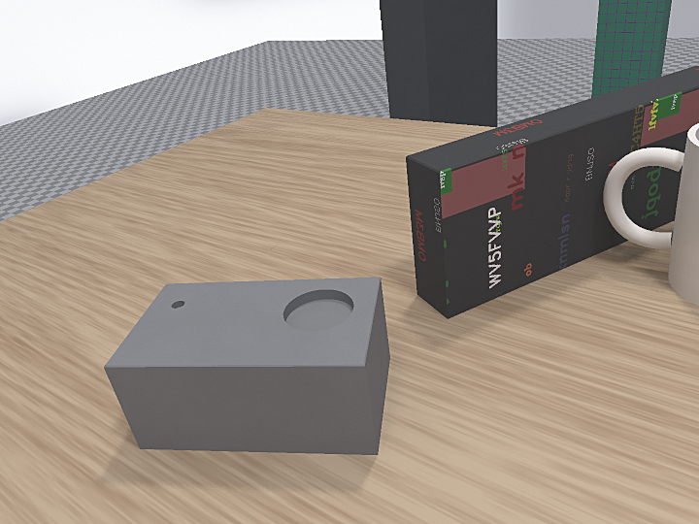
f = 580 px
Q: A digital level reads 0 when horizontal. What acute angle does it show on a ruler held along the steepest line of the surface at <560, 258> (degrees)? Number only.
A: 90
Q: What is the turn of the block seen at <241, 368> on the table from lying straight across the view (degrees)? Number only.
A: 8
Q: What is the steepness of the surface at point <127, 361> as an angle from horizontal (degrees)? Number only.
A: 2
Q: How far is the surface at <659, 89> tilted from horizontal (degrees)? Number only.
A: 0
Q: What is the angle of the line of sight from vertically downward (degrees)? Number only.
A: 60
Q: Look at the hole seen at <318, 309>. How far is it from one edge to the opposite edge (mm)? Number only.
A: 33
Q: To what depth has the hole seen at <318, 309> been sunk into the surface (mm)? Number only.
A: 6
